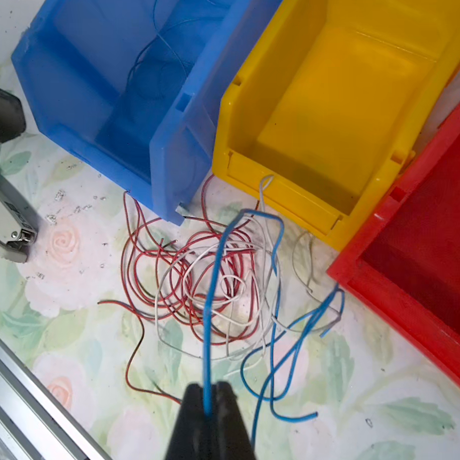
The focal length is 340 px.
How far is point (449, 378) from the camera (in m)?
0.214
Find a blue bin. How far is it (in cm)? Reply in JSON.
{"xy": [136, 44], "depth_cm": 34.1}
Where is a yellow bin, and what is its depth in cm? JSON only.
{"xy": [378, 24], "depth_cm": 27.9}
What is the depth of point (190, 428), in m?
0.075
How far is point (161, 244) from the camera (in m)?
0.303
